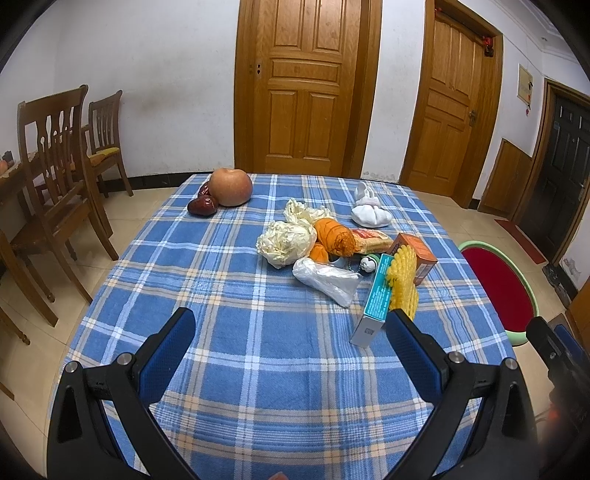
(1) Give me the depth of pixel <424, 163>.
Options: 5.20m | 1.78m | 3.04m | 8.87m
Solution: 1.78m
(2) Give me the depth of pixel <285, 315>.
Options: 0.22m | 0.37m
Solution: 0.22m
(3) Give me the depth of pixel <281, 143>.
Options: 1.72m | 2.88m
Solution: 1.72m
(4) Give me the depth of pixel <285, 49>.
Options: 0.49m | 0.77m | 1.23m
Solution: 1.23m
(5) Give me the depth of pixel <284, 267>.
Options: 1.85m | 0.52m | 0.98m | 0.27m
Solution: 0.27m
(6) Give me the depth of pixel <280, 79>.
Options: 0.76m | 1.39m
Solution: 1.39m
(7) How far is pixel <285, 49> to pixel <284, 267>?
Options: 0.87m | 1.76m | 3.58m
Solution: 1.76m
